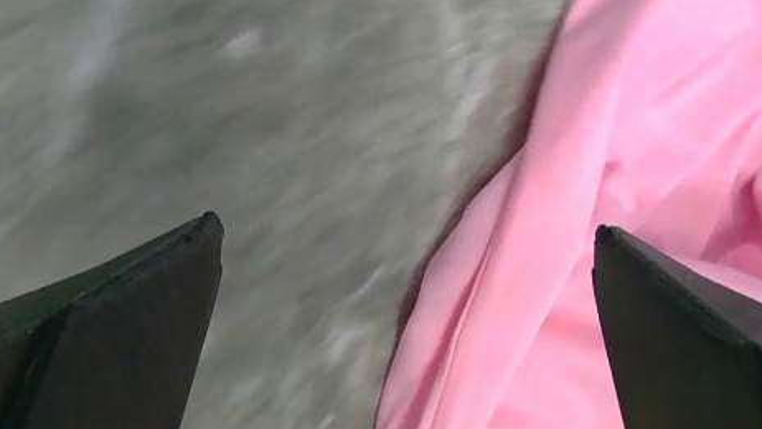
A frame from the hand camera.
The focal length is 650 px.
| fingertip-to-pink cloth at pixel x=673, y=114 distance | 265 millimeters |
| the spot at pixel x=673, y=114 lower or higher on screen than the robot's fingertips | higher |
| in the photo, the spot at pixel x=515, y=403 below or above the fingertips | below |
